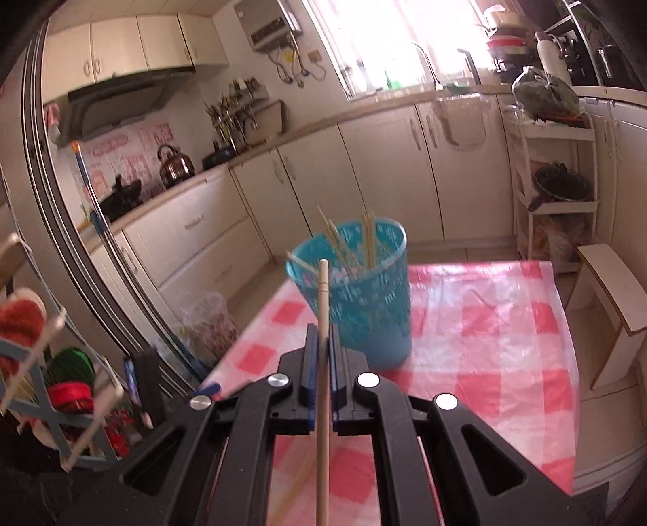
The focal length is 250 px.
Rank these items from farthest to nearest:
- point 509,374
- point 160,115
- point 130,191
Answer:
1. point 160,115
2. point 130,191
3. point 509,374

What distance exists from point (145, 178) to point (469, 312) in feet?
6.254

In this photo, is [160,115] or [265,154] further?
[160,115]

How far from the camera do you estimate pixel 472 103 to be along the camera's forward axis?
60.9cm

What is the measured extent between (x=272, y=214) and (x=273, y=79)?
105.7cm

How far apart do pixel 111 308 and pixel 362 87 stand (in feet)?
5.694

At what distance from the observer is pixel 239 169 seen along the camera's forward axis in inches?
53.57

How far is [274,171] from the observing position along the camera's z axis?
128.3cm

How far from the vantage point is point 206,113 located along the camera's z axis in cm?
160.5

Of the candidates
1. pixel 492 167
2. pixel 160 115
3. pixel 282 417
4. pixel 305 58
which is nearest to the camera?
pixel 282 417

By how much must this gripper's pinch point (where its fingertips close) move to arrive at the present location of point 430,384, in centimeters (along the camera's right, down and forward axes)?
(12.2, 9.5, 11.7)

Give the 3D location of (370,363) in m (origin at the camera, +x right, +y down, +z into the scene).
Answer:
(0.055, 0.110, 0.279)

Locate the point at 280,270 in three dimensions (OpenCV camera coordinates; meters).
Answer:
(-0.289, -0.005, 1.637)

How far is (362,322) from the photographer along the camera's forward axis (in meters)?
0.235

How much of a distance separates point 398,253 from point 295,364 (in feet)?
0.501

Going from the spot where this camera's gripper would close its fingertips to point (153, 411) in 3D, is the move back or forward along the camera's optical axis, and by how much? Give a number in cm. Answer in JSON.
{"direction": "forward", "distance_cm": 2.8}

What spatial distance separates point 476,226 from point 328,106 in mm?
1210

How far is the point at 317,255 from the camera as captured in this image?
308 mm

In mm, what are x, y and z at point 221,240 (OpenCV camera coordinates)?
(-586, -176, 1337)

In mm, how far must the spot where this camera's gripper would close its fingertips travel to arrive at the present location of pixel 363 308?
101

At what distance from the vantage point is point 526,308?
0.260 m

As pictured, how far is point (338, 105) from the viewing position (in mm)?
1393

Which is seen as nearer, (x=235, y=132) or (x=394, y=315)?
(x=394, y=315)

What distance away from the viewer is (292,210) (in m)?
1.397

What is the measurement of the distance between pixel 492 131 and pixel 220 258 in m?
1.497

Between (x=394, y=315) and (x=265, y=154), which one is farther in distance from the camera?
(x=265, y=154)

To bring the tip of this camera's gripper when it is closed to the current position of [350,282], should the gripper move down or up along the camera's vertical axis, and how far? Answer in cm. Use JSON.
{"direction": "up", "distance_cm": 2.7}
